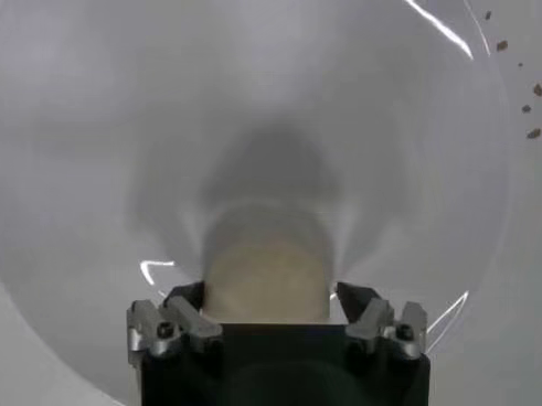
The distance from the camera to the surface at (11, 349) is 8.7 inches.
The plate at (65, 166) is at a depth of 8.4 inches.
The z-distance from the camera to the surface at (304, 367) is 5.4 inches.
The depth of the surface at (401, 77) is 9.2 inches.
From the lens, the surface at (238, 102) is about 8.9 inches away.
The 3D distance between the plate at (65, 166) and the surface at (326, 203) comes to 6.4 inches.
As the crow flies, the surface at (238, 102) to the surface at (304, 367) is 6.2 inches.
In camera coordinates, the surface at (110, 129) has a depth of 8.5 inches.
